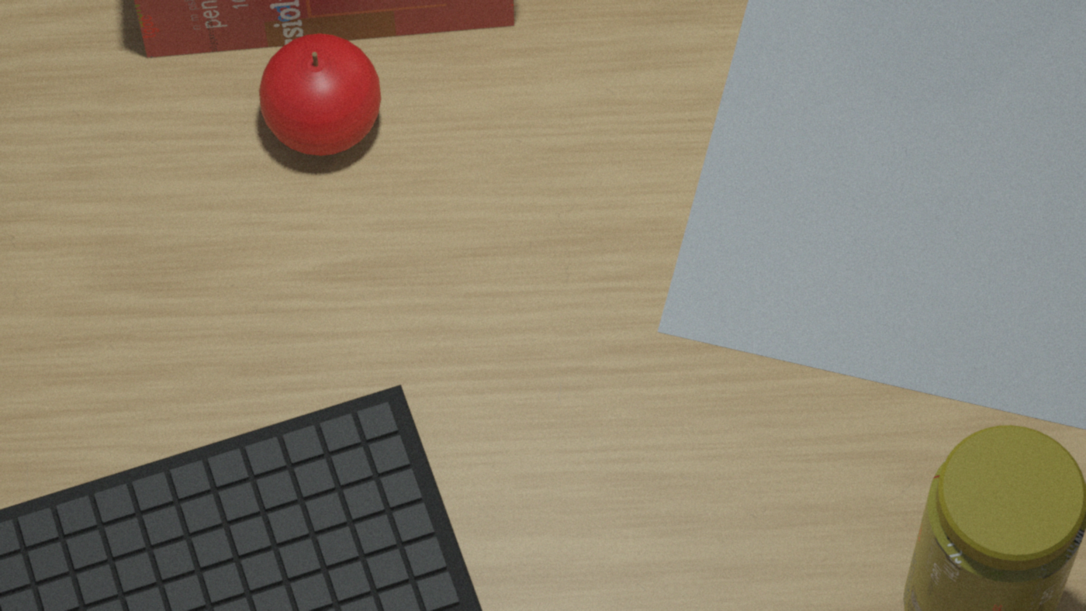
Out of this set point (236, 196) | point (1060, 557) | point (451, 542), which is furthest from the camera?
point (236, 196)

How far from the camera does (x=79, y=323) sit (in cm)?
153.2

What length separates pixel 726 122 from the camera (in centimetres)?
158.3

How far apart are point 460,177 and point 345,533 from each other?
0.214m

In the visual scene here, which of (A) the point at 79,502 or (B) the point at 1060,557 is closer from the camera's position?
(B) the point at 1060,557

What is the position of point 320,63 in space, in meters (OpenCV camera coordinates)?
(-0.112, -0.122, 1.534)

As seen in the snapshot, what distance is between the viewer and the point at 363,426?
1485mm

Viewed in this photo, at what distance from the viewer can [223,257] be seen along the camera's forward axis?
5.082 feet

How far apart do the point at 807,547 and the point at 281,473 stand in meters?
0.257

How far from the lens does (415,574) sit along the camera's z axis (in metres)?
1.449

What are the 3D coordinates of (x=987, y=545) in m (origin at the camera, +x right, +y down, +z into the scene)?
(0.193, 0.104, 1.323)

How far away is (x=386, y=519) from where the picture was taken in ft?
4.799

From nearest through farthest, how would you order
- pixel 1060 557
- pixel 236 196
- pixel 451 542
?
1. pixel 1060 557
2. pixel 451 542
3. pixel 236 196

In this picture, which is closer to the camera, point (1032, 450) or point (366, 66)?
point (1032, 450)

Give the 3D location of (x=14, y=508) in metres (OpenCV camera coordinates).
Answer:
(-0.255, 0.098, 1.470)

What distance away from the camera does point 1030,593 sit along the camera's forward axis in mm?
1351

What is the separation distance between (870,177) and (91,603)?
1.484ft

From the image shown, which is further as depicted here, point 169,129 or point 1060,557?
point 169,129

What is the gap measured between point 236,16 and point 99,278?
15.5 centimetres

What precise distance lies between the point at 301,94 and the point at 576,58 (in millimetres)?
159

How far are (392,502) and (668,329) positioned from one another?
0.170 m

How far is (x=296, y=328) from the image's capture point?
1530 mm

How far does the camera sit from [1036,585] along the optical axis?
1.345m
